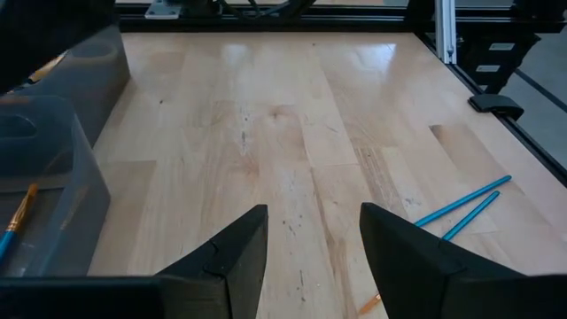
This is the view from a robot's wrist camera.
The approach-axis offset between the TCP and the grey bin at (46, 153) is four inches.
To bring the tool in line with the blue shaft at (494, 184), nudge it right.
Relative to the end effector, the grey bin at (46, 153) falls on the left.
